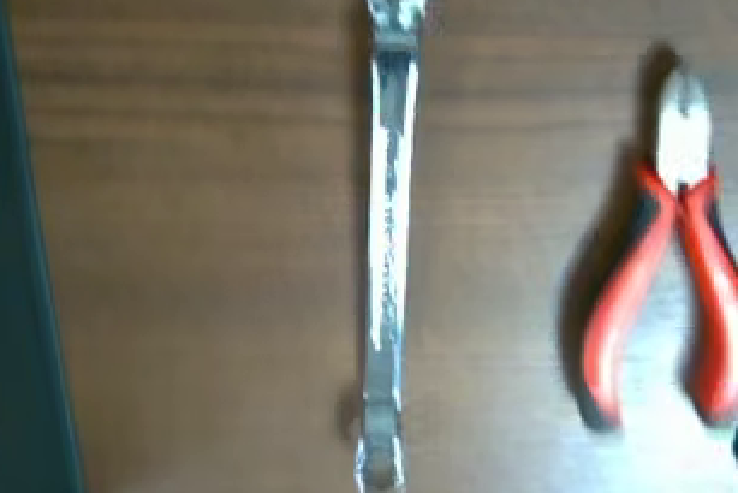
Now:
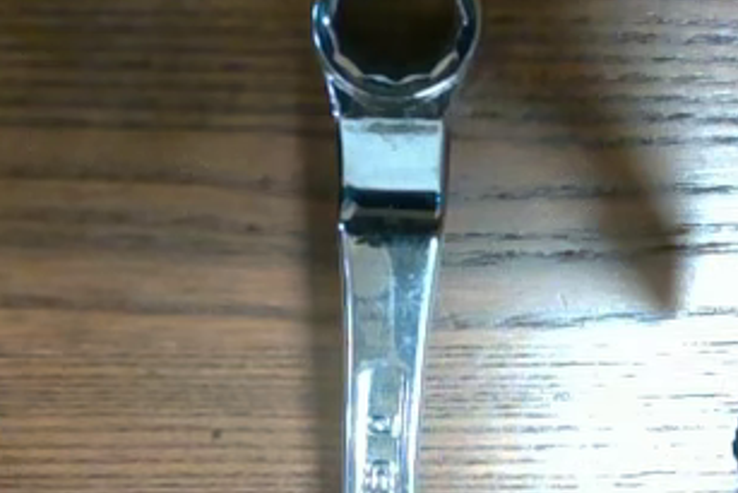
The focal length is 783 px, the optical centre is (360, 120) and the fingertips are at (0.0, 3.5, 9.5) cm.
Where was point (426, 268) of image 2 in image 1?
[410, 84]
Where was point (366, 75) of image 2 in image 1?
out of view
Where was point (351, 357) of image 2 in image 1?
[376, 127]
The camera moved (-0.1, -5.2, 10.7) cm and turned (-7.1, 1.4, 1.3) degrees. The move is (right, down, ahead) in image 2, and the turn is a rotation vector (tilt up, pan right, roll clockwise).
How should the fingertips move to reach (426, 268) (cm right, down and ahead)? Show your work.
Match in image 1: (410, 84)
Lens distortion: small
Without the rotation = (410, 84) rotated by (7.1, -1.4, -1.3) degrees = (389, -15)
Disparity in y = -15 − 268 = -283 px
Pixels from centre = -15 − 120 = -135 px
Depth = (focal length × move down − pixels from centre × move ahead) ÷ disparity = (783 × (-5.2) − (-135) × 10.7) ÷ (-283) = (-4071.6 − (-1444.5)) ÷ (-283) = -2627.1 ÷ (-283) = 9.3 cm
Right of the camera = (x − centre x) × depth ÷ focal length = (426 − 360) × 9.3 ÷ 783 = 0.8 cm
Down from the camera = (y − centre y) × depth ÷ focal length = (268 − 120) × 9.3 ÷ 783 = 1.8 cm
From the fingertips = (right, down, depth) − fingertips = (0.8, 1.8, 9.3) − (0.0, 3.5, 9.5) = (0.8, -1.7, -0.2) cm
Between the fingers? maybe
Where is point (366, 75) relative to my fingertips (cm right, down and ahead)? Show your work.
Match in image 1: out of view, so can't triangulate
Estimated depth ≈ 8.8 cm
Right of the camera = (x − centre x) × depth ÷ focal length = (366 − 360) × 8.8 ÷ 783 = 0.1 cm
Down from the camera = (y − centre y) × depth ÷ focal length = (75 − 120) × 8.8 ÷ 783 = -0.5 cm
From the fingertips = (right, down, depth) − fingertips = (0.1, -0.5, 8.8) − (0.0, 3.5, 9.5) = (0.1, -4.0, -0.7) cm
Between the fingers? no
